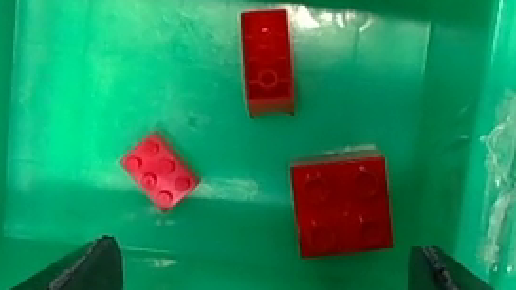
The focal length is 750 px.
### How long is the small red plastic brick @ <156, 169>?
0.9 inches end to end.

### What's the z-distance of the small red plastic brick @ <156, 169> from the camera?
I'd say 10.1 inches.

### the small red plastic brick @ <156, 169>, width
About 0.6 inches, judging by the image.

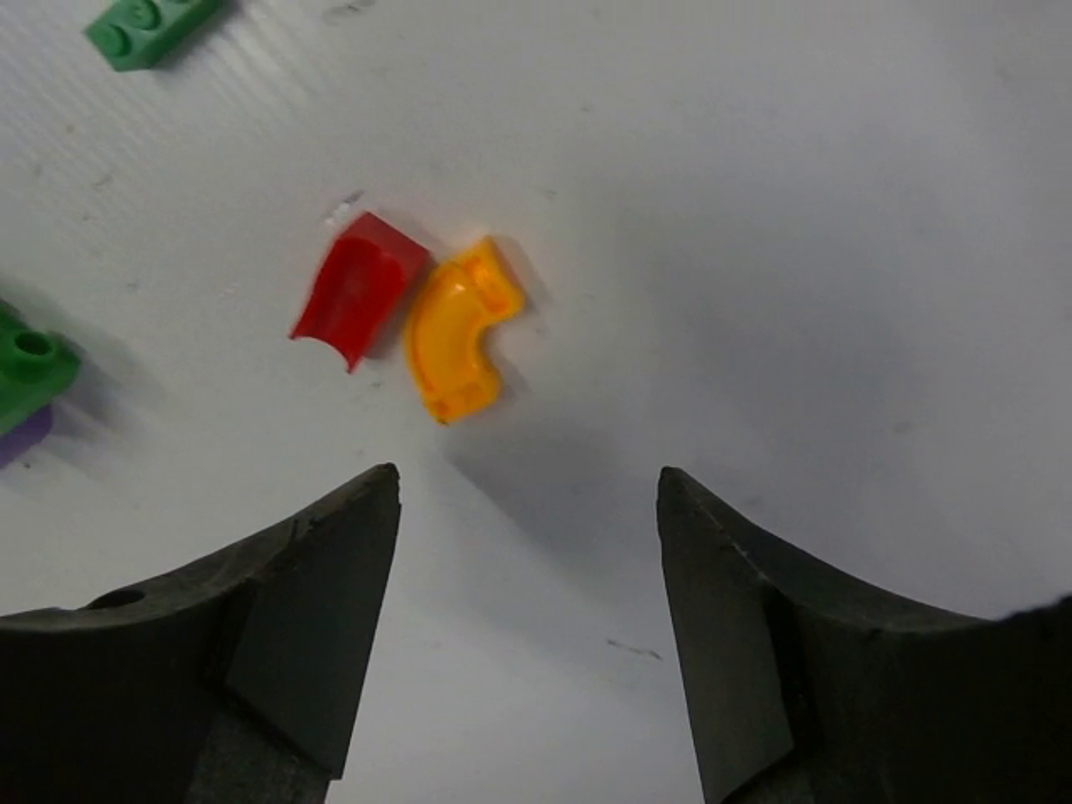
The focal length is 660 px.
### What's the z-distance of the orange curved lego @ <471, 293> from the camera?
I'd say 5.4 inches.

### the red curved lego @ <371, 267>, width
About 0.6 inches, judging by the image.

